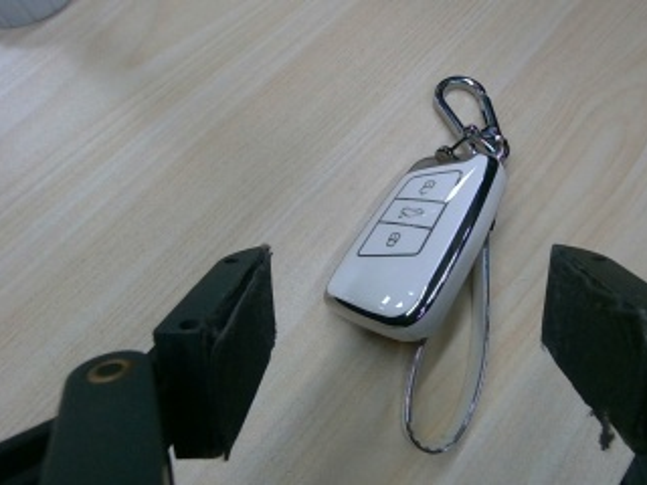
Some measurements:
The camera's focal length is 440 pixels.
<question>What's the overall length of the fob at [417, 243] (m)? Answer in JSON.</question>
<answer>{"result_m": 0.063}</answer>
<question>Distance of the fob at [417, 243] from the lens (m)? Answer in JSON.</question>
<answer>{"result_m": 0.135}</answer>
